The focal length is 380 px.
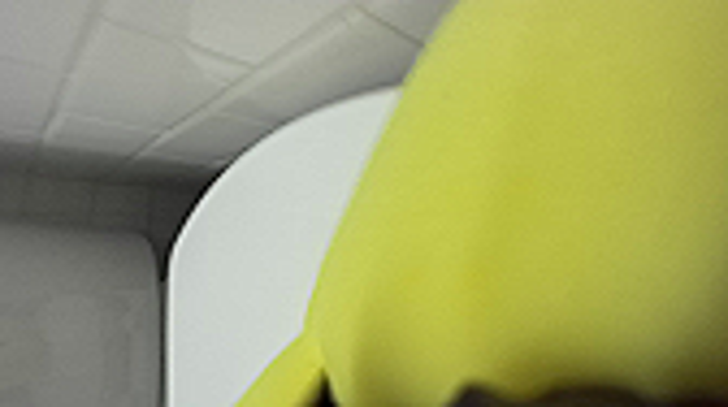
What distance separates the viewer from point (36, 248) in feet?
1.17

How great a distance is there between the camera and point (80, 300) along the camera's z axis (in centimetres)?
35.9

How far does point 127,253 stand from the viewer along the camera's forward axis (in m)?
0.40

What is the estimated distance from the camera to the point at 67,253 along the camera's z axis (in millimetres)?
366

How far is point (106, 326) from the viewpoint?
365 millimetres

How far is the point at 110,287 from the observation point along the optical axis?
0.38m

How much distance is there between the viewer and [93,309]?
0.36 metres

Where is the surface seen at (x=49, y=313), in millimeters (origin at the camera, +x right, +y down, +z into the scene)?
(-279, 99, 345)

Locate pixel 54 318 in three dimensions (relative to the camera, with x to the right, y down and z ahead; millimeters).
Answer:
(-276, 103, 346)

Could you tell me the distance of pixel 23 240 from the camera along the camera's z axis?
14.04 inches

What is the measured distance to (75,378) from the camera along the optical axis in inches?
13.46
